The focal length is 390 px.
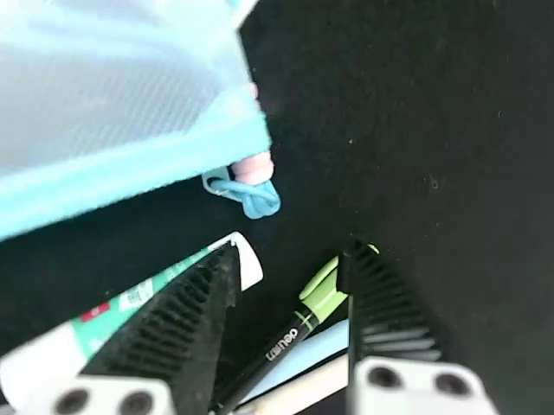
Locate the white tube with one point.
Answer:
(131, 306)

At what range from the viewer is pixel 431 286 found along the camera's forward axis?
0.675ft

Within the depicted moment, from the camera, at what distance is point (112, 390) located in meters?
0.074

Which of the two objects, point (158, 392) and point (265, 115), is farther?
point (265, 115)

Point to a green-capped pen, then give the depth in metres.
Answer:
(322, 289), 0.162 metres

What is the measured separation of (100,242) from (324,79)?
0.101 m

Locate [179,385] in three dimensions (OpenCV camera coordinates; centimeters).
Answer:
(-1.8, 3.6, 7.8)

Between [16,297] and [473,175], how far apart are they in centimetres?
20.4

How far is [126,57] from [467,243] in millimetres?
186

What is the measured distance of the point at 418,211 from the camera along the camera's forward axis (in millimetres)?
191

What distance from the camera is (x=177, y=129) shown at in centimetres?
13.0

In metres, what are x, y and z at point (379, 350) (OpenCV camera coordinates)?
(0.023, 0.032, 0.085)

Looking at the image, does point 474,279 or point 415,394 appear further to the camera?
point 474,279

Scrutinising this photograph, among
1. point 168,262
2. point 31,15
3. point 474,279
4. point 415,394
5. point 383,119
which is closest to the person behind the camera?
point 415,394

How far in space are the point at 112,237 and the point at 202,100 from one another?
5.5 cm

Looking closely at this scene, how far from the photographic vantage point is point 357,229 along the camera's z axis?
0.176 metres

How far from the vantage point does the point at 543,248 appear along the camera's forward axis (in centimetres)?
24.4

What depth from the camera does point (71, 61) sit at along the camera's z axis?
0.116m

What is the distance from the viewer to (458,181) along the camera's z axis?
0.199 meters
